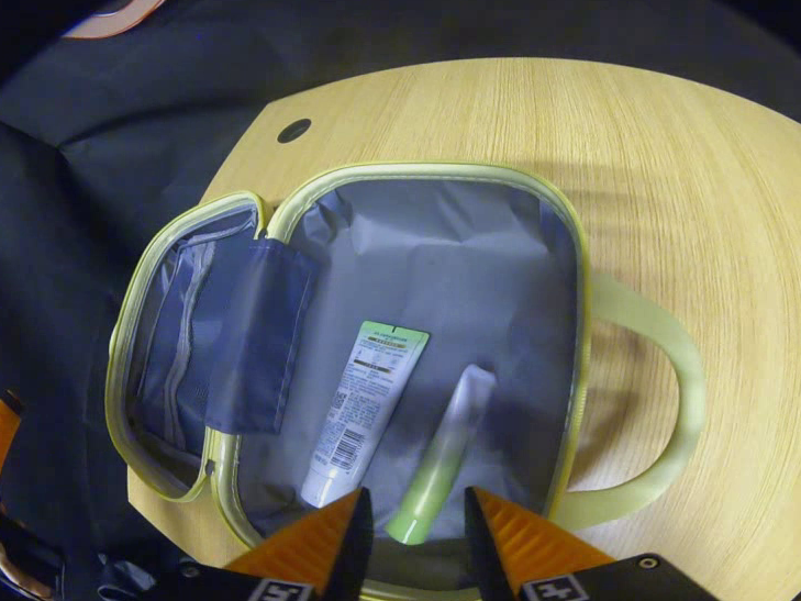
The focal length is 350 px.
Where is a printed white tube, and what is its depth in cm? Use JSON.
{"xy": [364, 411], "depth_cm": 22.7}
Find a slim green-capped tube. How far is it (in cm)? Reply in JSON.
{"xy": [445, 451], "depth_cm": 20.0}
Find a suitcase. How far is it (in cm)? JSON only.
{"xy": [573, 269], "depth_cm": 17.0}
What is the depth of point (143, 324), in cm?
30.5
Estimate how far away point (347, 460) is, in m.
0.21
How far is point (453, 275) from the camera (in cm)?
24.7
